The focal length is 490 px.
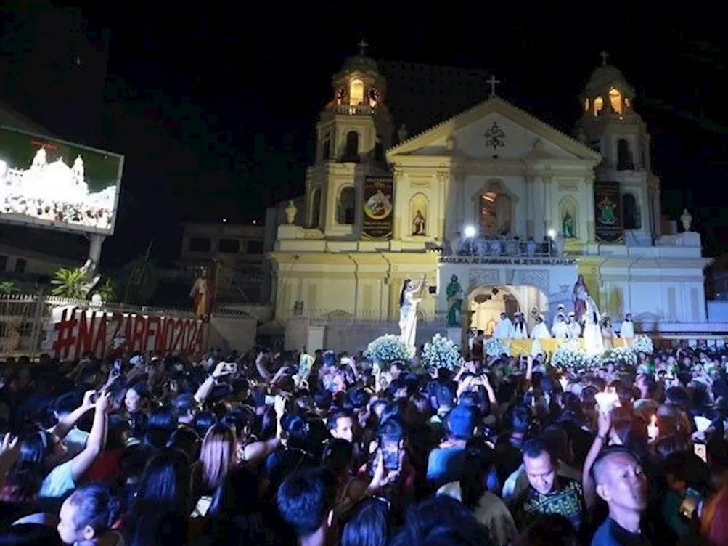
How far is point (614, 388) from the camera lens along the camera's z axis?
23.6 ft

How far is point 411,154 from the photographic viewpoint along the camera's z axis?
34.2 metres

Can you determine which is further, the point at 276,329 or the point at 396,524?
the point at 276,329

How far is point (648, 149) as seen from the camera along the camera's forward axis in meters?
36.8

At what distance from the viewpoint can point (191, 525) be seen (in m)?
2.71

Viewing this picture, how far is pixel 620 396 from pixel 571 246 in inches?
1111

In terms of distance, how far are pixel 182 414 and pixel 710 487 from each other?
4573 mm

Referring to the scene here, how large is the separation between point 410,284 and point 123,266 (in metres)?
33.1

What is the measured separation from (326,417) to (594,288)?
3049 centimetres

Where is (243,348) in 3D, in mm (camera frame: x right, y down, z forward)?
(-6218, 3905, 25664)

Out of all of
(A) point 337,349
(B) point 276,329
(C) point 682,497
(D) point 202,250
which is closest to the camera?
(C) point 682,497

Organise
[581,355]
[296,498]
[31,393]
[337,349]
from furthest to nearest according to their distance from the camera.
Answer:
[337,349] → [581,355] → [31,393] → [296,498]

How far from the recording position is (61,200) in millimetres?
24531

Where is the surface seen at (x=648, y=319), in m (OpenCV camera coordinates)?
(18.41, 2.98, 30.79)

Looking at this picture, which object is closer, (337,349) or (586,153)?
(337,349)

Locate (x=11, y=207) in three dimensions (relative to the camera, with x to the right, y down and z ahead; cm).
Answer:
(-1620, -302, 2326)

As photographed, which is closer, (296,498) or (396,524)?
(296,498)

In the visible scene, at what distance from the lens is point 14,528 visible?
6.24ft

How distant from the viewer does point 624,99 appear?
37.3 meters

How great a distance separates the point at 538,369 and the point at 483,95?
4251 centimetres

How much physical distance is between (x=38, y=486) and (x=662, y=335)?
1245 inches

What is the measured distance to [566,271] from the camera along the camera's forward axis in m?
28.9

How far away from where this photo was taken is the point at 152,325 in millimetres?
20225
